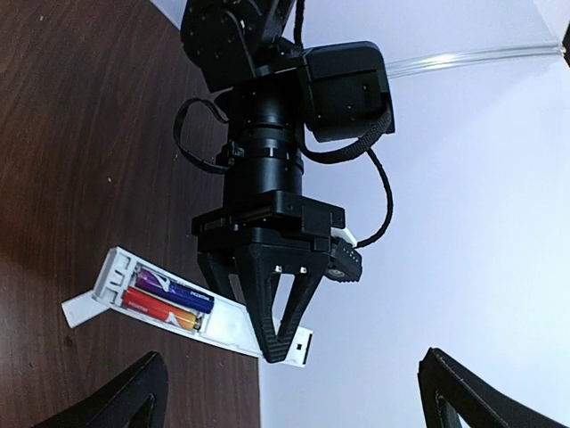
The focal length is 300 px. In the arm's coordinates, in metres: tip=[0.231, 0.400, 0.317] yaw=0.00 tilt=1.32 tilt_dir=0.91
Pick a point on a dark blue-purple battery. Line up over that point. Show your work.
Dark blue-purple battery: pixel (181, 294)
Going straight down, the gripper lands at: (15, 324)
Gap right in the picture ≈ 0.015 m
Gap up in the picture ≈ 0.035 m
Picture right, in the arm's axes = (cos(yaw), sin(yaw)) = (cos(0.00), sin(0.00)) = (1.000, 0.000)
Picture up, in the arm's axes = (-sin(yaw), cos(yaw)) = (0.000, 1.000)
Move = gap right × picture right + gap up × picture up = 0.015 × (1.000, 0.000) + 0.035 × (0.000, 1.000) = (0.015, 0.035) m
New position = tip + move = (0.231, 0.400) + (0.015, 0.035) = (0.246, 0.435) m
Length of the move = √(0.015² + 0.035²) = 0.038 m
Lined up before moving (within 0.02 m)? 0.038 ≥ 0.02, so no
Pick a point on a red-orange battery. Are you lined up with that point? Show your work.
Red-orange battery: pixel (135, 299)
Going straight down, the gripper lands at: (15, 324)
Gap right in the picture ≈ -0.005 m, after correcting for the viewing angle (in raw pixels, the point is right of the landing spot)
Gap up in the picture ≈ 0.029 m
Picture right, in the arm's axes = (cos(yaw), sin(yaw)) = (cos(0.00), sin(0.00)) = (1.000, 0.000)
Picture up, in the arm's axes = (-sin(yaw), cos(yaw)) = (0.000, 1.000)
Move = gap right × picture right + gap up × picture up = -0.005 × (1.000, 0.000) + 0.029 × (0.000, 1.000) = (-0.005, 0.029) m
New position = tip + move = (0.231, 0.400) + (-0.005, 0.029) = (0.226, 0.429) m
Length of the move = √((-0.005)² + 0.029²) = 0.029 m
Lined up (within 0.02 m)? 0.029 ≥ 0.02, so no
